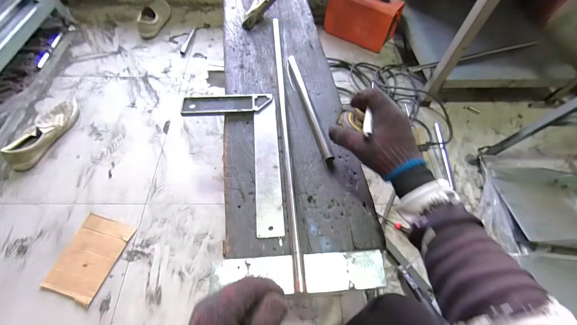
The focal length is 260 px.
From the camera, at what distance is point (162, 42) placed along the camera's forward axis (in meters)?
1.25

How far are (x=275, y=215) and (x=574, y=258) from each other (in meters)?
1.03

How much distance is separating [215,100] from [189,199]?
1.439 ft

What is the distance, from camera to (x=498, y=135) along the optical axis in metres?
1.06

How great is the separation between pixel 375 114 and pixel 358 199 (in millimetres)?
151

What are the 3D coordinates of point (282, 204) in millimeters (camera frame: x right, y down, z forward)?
(-10, 69, 439)

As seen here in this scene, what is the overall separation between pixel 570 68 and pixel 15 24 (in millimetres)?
2214

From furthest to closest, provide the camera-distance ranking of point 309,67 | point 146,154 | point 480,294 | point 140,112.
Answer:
point 140,112
point 146,154
point 309,67
point 480,294

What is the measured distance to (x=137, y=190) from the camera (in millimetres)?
860

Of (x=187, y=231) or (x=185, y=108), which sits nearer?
(x=185, y=108)

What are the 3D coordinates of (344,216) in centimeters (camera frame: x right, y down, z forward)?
(9.3, 8.9, 43.5)

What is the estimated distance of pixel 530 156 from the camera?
1.02 meters

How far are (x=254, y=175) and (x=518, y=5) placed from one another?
1.31 metres

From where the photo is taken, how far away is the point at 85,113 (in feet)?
3.31

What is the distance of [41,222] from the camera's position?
788mm

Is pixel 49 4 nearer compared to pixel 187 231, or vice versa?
pixel 187 231

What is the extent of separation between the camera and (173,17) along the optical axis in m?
1.35

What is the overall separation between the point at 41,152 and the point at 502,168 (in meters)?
1.57

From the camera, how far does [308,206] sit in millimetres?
443

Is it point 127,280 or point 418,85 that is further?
point 418,85

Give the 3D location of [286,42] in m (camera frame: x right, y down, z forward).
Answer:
(-0.004, -0.306, 0.673)

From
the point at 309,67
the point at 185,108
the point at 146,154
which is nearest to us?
the point at 185,108

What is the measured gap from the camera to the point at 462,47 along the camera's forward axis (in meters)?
0.89
